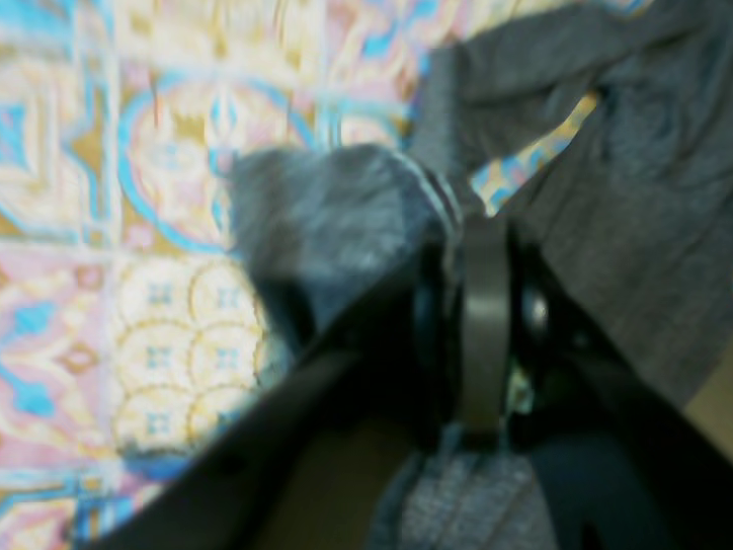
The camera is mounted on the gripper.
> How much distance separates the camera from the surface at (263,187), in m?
0.294 m
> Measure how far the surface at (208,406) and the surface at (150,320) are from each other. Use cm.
4.9 cm
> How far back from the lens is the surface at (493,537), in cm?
30.2 cm
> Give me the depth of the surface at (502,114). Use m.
0.330 m
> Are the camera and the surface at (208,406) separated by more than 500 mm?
no
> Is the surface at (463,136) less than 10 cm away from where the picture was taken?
no
